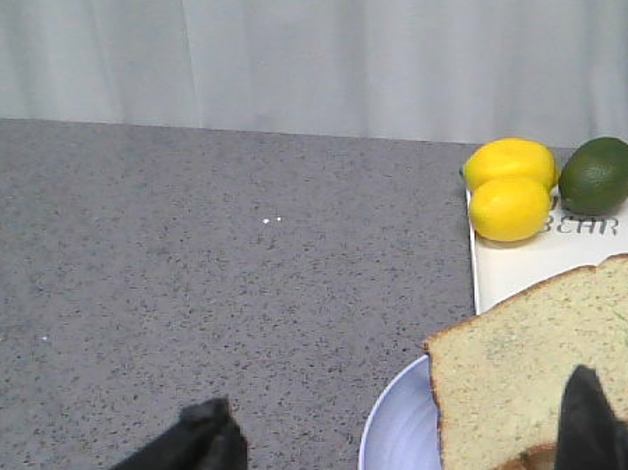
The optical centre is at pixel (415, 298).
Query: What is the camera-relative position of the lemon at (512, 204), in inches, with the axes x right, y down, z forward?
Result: (3.2, -3.1, 22.8)
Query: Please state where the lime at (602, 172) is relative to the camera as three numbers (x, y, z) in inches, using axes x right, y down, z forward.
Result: (6.6, -4.4, 24.2)
